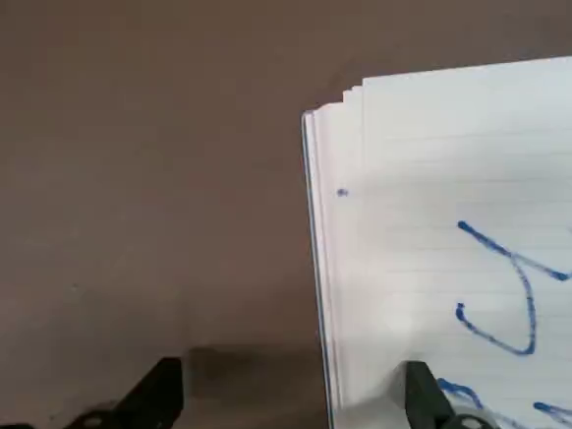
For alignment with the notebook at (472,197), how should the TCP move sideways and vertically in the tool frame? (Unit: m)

right 0.065 / up 0.068

